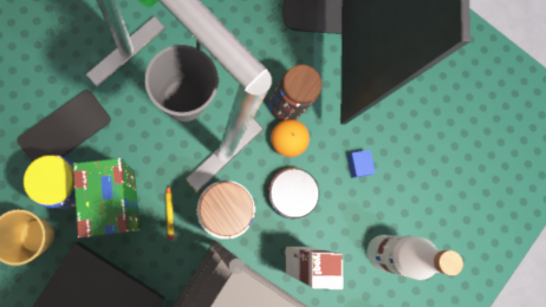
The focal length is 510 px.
> Is pixel [388, 167] further away from the camera than pixel [31, 187]?
[A] Yes
[B] No
[A]
> Roughly how far is pixel [60, 150] from the jar at [51, 182] in the actual scene?
[A] 0.32 m
[B] 0.21 m
[C] 0.13 m
[C]
> Would you say pixel [60, 150] or the box at [105, 197] is farther from the camera?
[A] the box at [105, 197]
[B] pixel [60, 150]
[B]
> How much distance separates the camera from the jar at [51, 182]?
[A] 0.50 m
[B] 0.71 m
[C] 1.01 m
[B]
> Pixel [407, 226]: more than 2 m from the lens or not?
[A] Yes
[B] No
[B]
> Based on this photo, what's the distance between pixel [31, 187] and the box at [105, 197]?
[A] 0.53 m
[B] 0.26 m
[C] 0.06 m
[D] 0.12 m
[D]
